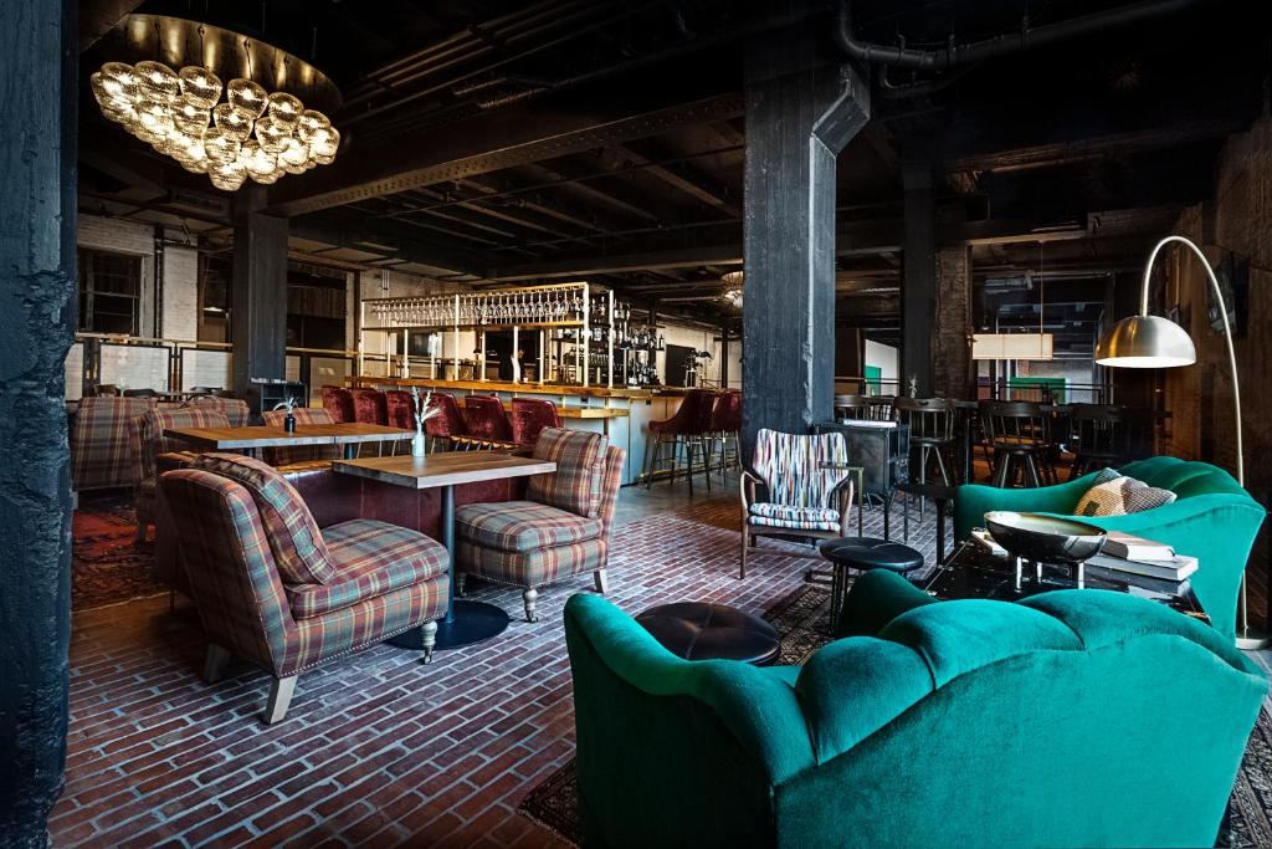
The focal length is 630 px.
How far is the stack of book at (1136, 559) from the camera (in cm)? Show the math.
Opposite edges: (1102, 549), (1198, 568)
Real size: about 32.8 cm
Size in pixels = sqrt((1198 - 1102)^2 + (568 - 549)^2) = 98 px
Distance = focal length * real size / size in pixels = 630 * 32.8 / 98 = 210.9 cm
